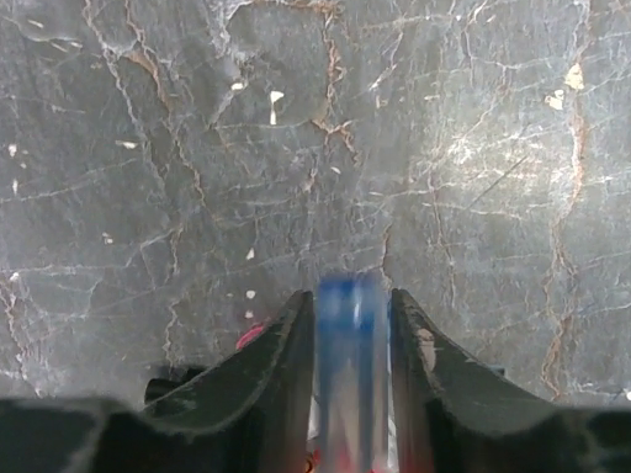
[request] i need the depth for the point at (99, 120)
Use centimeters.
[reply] approx. 14.8 centimeters
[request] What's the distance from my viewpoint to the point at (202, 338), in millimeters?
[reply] approx. 174 millimeters
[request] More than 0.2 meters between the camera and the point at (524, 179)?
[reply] no
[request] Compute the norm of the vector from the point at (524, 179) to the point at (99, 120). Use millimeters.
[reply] approx. 118 millimeters
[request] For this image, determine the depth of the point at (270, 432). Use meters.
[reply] approx. 0.074 meters
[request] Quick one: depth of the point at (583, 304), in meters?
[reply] approx. 0.160 meters
